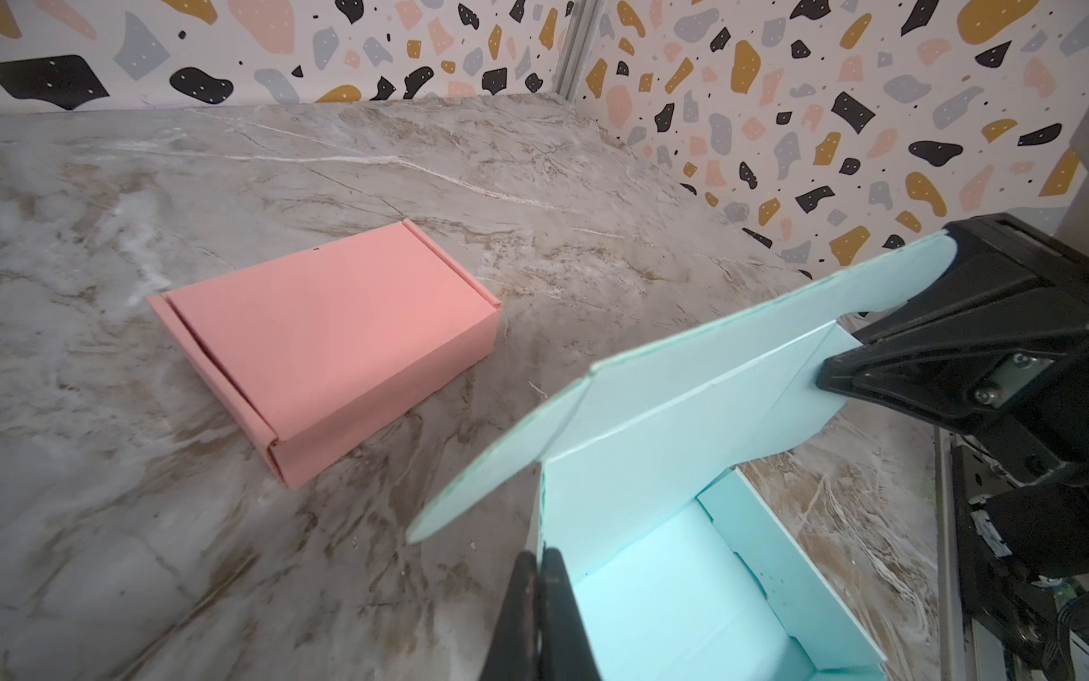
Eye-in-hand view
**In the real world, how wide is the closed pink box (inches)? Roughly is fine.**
4 in

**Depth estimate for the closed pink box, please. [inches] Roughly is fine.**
8 in.

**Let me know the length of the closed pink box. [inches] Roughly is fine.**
It's 6 in long.

